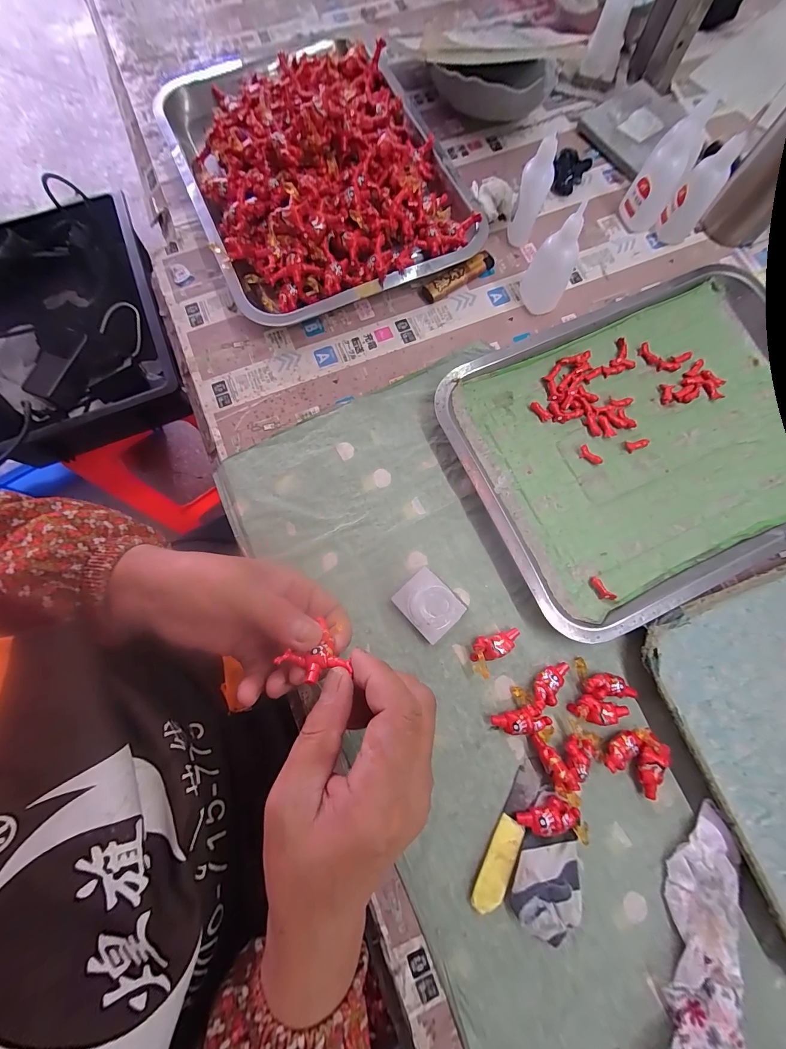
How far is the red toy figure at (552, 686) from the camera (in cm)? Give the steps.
Opposite edges: (560, 662), (541, 712)
Actual size ≈ 4.2 cm
Apparent size = √((560 − 541)² + (712 − 662)²) = 53 px
Focal length ≈ 360 px
Depth = focal length × actual size / apparent size = 360 × 4.2 / 53 = 28.5 cm
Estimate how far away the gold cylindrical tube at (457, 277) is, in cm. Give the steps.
Opposite edges: (422, 298), (492, 257)
Actual size ≈ 8.4 cm
Apparent size = √((492 − 422)² + (298 − 257)²) = 81 px
Depth = focal length × actual size / apparent size = 360 × 8.4 / 81 = 37.3 cm
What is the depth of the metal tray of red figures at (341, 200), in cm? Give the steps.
Opposite edges: (279, 53), (378, 293)
Actual size ≈ 26.8 cm
Apparent size = √((378 − 279)² + (293 − 53)²) = 260 px
Depth = focal length × actual size / apparent size = 360 × 26.8 / 260 = 37.1 cm
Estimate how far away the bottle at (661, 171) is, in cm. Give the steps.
Opposite edges: (714, 94), (626, 228)
Actual size ≈ 15.9 cm
Apparent size = √((714 − 626)² + (228 − 94)²) = 160 px
Depth = focal length × actual size / apparent size = 360 × 15.9 / 160 = 35.8 cm
